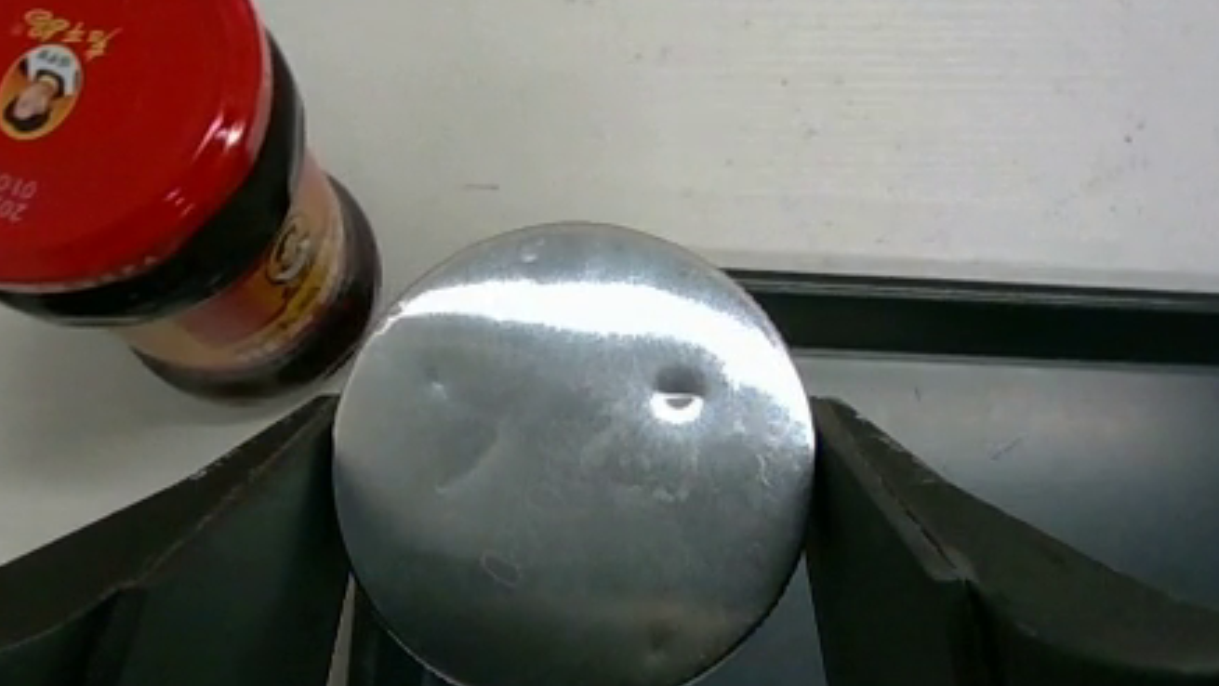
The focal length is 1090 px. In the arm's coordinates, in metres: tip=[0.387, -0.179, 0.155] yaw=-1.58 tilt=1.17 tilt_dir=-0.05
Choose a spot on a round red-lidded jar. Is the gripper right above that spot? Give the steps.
Round red-lidded jar: at (65, 118)
Spot straight below the gripper: (578, 424)
Gap right in the picture ≈ -0.077 m
Gap up in the picture ≈ 0.047 m
Picture right, in the arm's axes = (cos(yaw), sin(yaw)) = (cos(-1.58), sin(-1.58)) = (-0.009, -1.000)
Picture up, in the arm's axes = (-sin(yaw), cos(yaw)) = (1.000, -0.009)
Move = gap right × picture right + gap up × picture up = -0.077 × (-0.009, -1.000) + 0.047 × (1.000, -0.009) = (0.048, 0.077) m
Target = tip + move = (0.387, -0.179) + (0.048, 0.077) = (0.435, -0.102) m
Length of the move = √(0.048² + 0.077²) = 0.091 m
Lined up (within 0.02 m)? 0.091 ≥ 0.02, so no
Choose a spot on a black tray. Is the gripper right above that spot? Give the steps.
Black tray: at (1164, 428)
Spot straight below the gripper: (578, 424)
Gap right in the picture ≈ 0.170 m
Gap up in the picture ≈ 0.025 m
Picture right, in the arm's axes = (cos(yaw), sin(yaw)) = (cos(-1.58), sin(-1.58)) = (-0.009, -1.000)
Picture up, in the arm's axes = (-sin(yaw), cos(yaw)) = (1.000, -0.009)
Move = gap right × picture right + gap up × picture up = 0.170 × (-0.009, -1.000) + 0.025 × (1.000, -0.009) = (0.023, -0.170) m
Target = tip + move = (0.387, -0.179) + (0.023, -0.170) = (0.410, -0.349) m
Length of the move = √(0.023² + (-0.170)²) = 0.172 m
Lined up (within 0.02 m)? 0.172 ≥ 0.02, so no
